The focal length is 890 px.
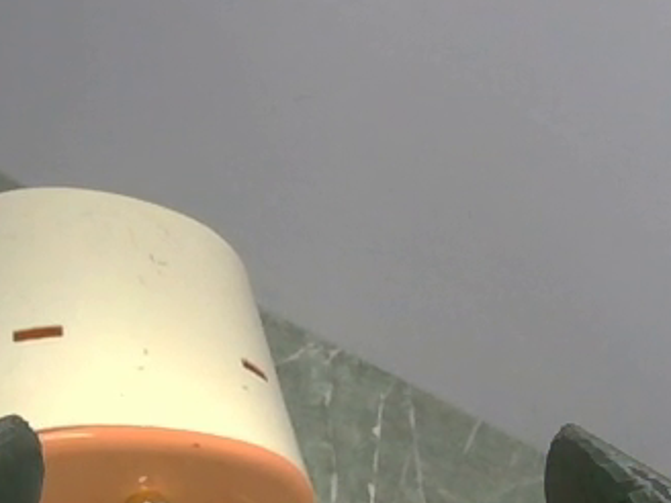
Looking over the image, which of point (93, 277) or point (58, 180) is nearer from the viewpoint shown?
point (93, 277)

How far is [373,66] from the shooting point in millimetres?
768

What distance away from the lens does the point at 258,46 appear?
0.768 m

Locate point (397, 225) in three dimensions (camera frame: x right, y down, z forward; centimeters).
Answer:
(5.9, -2.3, 84.7)

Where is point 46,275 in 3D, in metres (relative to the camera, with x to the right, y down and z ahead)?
(-0.143, 0.012, 0.434)

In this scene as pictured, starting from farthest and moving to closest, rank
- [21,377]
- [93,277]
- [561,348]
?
[561,348], [93,277], [21,377]

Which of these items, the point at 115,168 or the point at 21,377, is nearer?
the point at 21,377

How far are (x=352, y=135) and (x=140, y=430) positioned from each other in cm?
46.8

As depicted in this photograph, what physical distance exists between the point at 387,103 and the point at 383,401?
0.992 feet

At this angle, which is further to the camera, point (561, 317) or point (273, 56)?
point (561, 317)

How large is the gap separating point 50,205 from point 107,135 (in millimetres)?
365

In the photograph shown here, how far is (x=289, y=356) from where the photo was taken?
0.869 meters

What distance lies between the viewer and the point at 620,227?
0.828m

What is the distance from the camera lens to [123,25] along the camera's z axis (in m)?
0.769

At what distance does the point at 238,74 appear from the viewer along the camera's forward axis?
2.569ft

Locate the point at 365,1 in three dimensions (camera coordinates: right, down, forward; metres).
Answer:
(0.024, -0.202, 0.740)

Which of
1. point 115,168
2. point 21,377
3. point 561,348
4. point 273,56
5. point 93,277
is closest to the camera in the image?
point 21,377

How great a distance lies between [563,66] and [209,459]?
49.8 centimetres

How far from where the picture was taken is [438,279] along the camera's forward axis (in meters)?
0.874

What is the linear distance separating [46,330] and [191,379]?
2.80 inches

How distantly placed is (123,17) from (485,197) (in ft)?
1.166

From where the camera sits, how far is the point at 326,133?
80.5cm

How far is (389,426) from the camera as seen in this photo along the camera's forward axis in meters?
0.871
